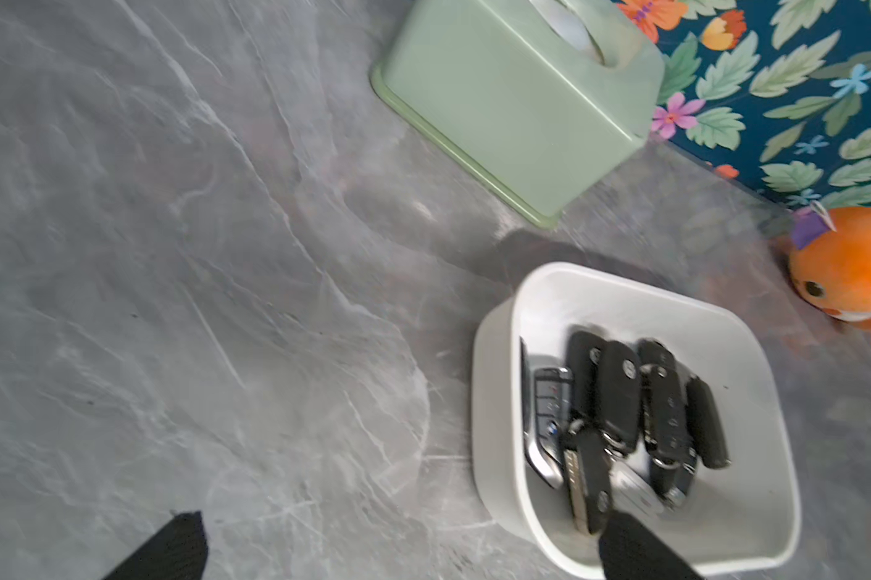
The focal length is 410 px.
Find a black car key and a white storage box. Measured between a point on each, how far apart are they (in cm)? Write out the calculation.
Black car key: pixel (618, 375), depth: about 30.0 cm
White storage box: pixel (733, 529), depth: about 29.5 cm
Offset in the image plane: about 13.1 cm
Depth offset = 30.0 - 29.5 = 0.5 cm
Total distance = sqrt(offset in the image plane^2 + depth offset^2) = sqrt(13.1^2 + 0.5^2) = 13.1 cm
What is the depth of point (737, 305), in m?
0.442
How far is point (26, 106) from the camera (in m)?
0.225
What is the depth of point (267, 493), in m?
0.219
